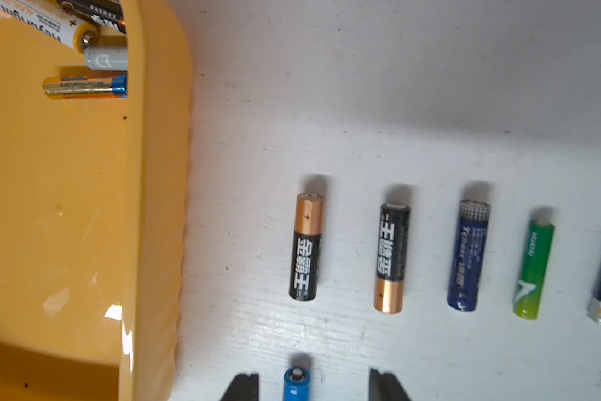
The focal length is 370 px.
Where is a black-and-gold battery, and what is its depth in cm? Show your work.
Position in the image: (310, 202)
Edges: (301, 301), (311, 192)
Size in the image = √((311 - 301)² + (301 - 192)²) = 109 px
Physical size ≈ 4.9 cm
Depth = focal length × physical size / size in the image = 370 × 4.9 / 109 = 16.6 cm
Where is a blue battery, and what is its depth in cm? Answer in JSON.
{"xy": [295, 380], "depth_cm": 18.8}
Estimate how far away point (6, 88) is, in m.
0.189
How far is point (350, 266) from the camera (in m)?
0.185
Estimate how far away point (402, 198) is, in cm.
17.7
